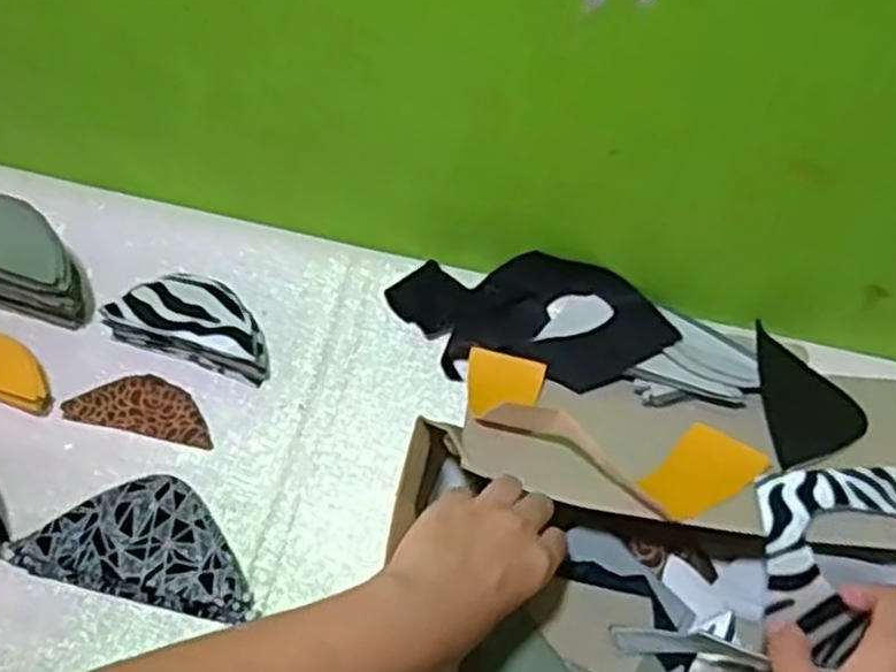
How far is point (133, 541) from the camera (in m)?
0.558
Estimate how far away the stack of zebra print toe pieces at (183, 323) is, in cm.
64.3
